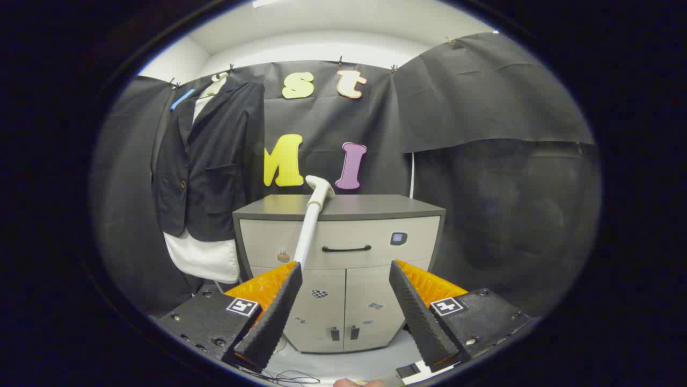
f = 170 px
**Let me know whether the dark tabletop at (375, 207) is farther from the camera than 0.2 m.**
Yes.

